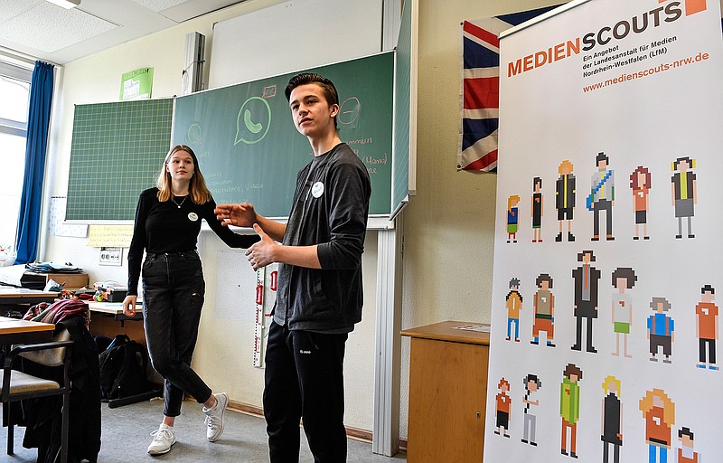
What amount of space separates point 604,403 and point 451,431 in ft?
2.54

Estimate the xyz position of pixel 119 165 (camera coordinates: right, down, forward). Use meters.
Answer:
(-1.91, -0.52, 4.04)

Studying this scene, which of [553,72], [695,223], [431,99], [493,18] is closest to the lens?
[695,223]

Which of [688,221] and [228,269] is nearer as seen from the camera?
[688,221]

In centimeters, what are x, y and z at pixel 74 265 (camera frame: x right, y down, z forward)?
(-265, 31, 472)

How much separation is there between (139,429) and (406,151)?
7.29 feet

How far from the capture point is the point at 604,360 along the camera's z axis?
1.36m

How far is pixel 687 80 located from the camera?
4.19 feet

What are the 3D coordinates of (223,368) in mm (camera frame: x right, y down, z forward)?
(-960, 954, 3568)

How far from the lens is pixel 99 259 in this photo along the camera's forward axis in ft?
14.8

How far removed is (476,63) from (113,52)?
145 inches

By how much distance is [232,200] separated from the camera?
3.46m

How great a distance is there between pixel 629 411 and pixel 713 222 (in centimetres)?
51

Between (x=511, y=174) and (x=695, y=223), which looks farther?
(x=511, y=174)

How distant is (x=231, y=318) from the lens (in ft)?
11.7

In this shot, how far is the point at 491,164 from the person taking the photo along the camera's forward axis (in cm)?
248

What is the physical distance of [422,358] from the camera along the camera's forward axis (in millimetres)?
2086

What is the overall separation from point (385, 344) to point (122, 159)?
265cm

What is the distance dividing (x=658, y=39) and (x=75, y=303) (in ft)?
7.96

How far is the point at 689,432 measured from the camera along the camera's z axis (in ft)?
3.92

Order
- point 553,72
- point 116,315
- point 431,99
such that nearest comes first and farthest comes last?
point 553,72 → point 431,99 → point 116,315

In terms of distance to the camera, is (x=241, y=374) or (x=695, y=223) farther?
(x=241, y=374)

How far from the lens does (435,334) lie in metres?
2.10
